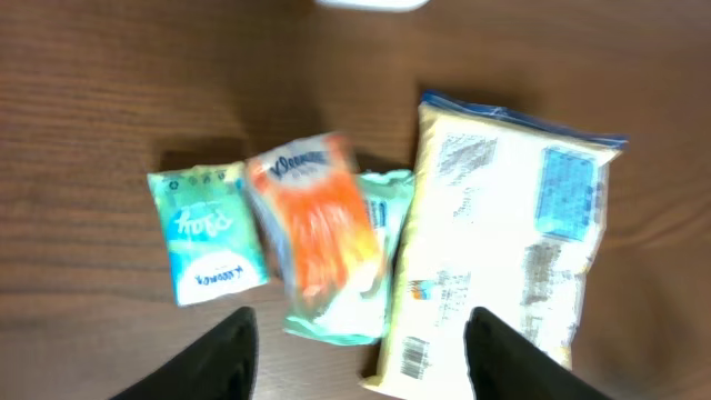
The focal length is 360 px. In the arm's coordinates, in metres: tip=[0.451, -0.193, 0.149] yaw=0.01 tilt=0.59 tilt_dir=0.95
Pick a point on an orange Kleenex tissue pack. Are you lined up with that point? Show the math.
Orange Kleenex tissue pack: at (304, 189)
Going straight down, the gripper lands at: (278, 260)
Error right in the picture ≈ 0.011 m
Error up in the picture ≈ 0.041 m
Picture right, in the arm's axes = (cos(yaw), sin(yaw)) = (cos(0.01), sin(0.01)) = (1.000, 0.010)
Picture up, in the arm's axes = (-sin(yaw), cos(yaw)) = (-0.010, 1.000)
Move = error right × picture right + error up × picture up = 0.011 × (1.000, 0.010) + 0.041 × (-0.010, 1.000) = (0.011, 0.041) m
Target = tip + move = (0.451, -0.193) + (0.011, 0.041) = (0.462, -0.152) m
Length of the move = √(0.011² + 0.041²) = 0.042 m
Lined up (within 0.02 m)? 0.042 ≥ 0.02, so no
